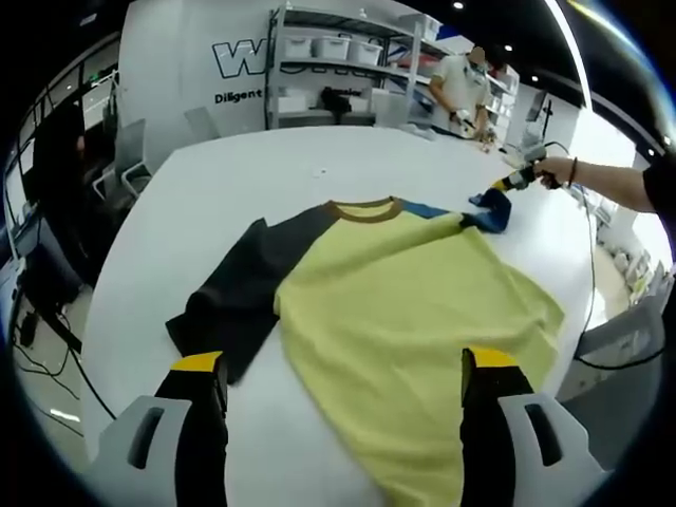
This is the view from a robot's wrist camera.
Quick one: point (246, 96) or point (201, 369), which is farther out from the camera?
It's point (246, 96).
Quick one: point (355, 72) or point (458, 121), which is farther out from the camera?
It's point (355, 72).
Quick one: point (413, 286) or point (318, 430), which is farther out from the camera?
It's point (413, 286).
So how far away from us is point (451, 220) in this picture? Use cm.
Its depth is about 34.8 centimetres.
Not the pixel distance, the real one: how far is point (246, 96) from point (201, 369)? Use cm.
They're about 267.0 centimetres apart.
What's the straight distance from point (318, 430) over to point (458, 121)? Use cm.
Estimated: 165.3 centimetres.
